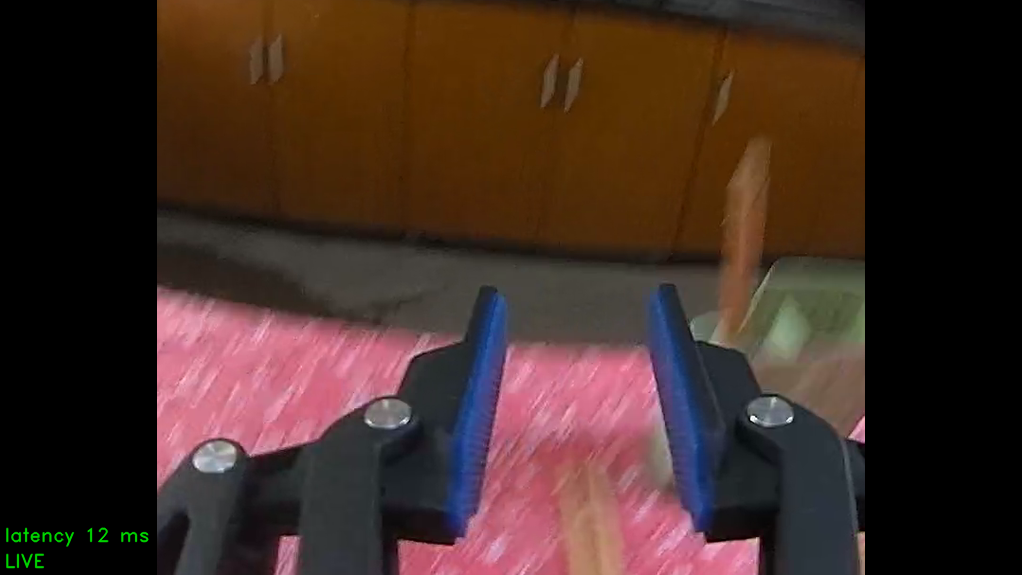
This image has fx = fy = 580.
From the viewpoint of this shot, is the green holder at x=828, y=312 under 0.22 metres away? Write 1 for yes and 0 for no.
0
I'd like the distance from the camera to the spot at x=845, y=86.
Roughly 1.27 metres.
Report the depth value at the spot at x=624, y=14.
Roughly 1.21 metres.
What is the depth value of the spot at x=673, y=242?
Roughly 1.58 metres.
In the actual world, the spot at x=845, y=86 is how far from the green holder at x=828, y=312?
Roughly 1.28 metres.
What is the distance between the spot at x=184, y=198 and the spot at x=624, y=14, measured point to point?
Roughly 1.37 metres.
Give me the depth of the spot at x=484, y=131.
Roughly 1.40 metres.
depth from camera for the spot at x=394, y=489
Roughly 0.08 metres.
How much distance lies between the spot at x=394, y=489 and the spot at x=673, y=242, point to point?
Roughly 1.58 metres.
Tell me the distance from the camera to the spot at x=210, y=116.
Roughly 1.40 metres.
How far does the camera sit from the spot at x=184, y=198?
Roughly 1.57 metres.
